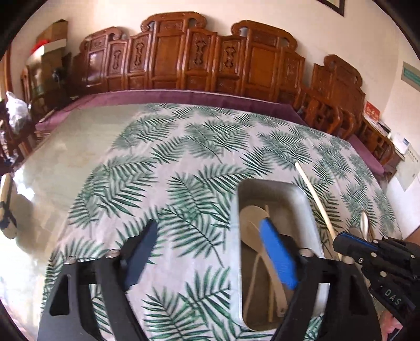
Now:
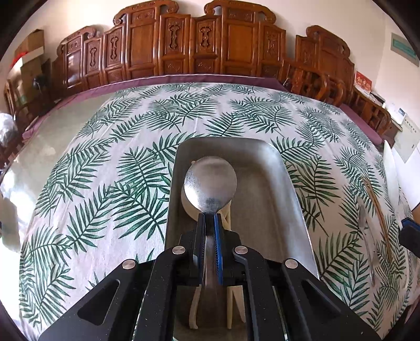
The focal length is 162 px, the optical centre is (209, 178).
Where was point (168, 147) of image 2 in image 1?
[213, 177]
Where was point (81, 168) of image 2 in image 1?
[126, 185]
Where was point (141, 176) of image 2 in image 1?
[193, 203]
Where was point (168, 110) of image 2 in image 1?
[205, 137]
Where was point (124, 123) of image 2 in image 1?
[164, 144]
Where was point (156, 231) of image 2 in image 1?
[213, 252]
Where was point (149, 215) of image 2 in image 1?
[205, 238]
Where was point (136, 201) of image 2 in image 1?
[191, 225]
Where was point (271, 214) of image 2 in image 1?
[294, 240]
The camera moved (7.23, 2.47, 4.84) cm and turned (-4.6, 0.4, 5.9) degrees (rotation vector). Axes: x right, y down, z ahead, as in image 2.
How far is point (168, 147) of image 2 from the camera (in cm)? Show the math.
Match in image 1: (213, 177)
Lens distortion: small
Without the rotation = (213, 177) rotated by (4.6, -0.4, -5.9) degrees = (211, 164)
Parallax in x = 211 − 168 = 43 px
Pixels from centre = 211 − 209 = 2 px
Depth = (focal length × move right − pixels from centre × move ahead) / parallax = (162 × 7.23 − 2 × 4.84) / 43 = (1171.26 − 9.68) / 43 = 1161.58 / 43 = 27.0 cm
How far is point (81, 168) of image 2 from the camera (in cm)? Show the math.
Match in image 1: (126, 185)
Lens distortion: too large to triangulate
Estimated depth ≈ 21.9 cm
